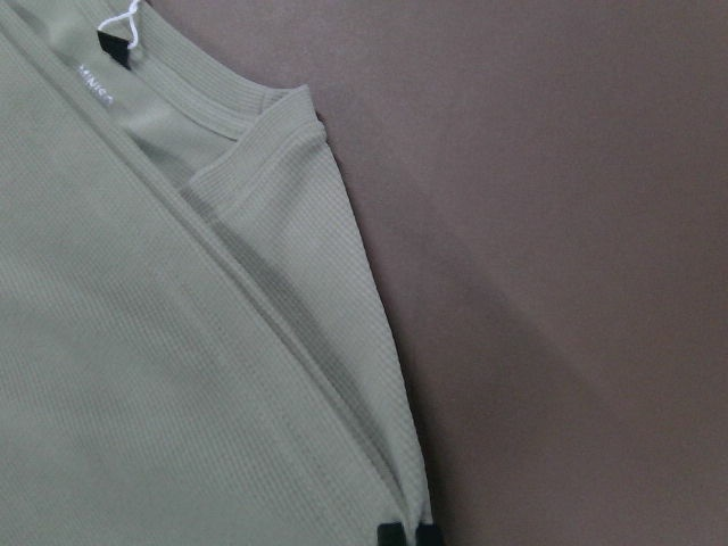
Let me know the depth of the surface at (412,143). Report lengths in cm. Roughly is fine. 21 cm
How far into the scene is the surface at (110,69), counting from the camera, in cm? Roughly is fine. 23 cm
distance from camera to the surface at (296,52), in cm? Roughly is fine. 22 cm
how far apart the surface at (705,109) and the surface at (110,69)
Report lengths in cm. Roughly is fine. 25 cm
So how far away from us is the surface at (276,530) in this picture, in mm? 187 mm
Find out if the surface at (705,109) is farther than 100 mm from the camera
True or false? true
